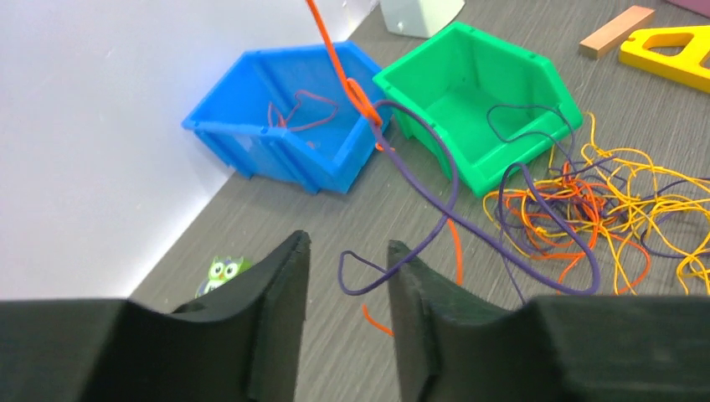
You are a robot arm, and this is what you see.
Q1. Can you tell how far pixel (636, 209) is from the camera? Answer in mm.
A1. Close to 290 mm.

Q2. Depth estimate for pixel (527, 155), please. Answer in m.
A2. Approximately 0.326 m.

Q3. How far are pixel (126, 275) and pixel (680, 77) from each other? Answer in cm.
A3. My estimate is 69.0 cm.

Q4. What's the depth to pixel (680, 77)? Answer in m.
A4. Around 0.339 m.

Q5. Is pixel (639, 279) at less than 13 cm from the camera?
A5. No

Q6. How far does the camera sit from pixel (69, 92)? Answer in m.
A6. It's 0.413 m away.

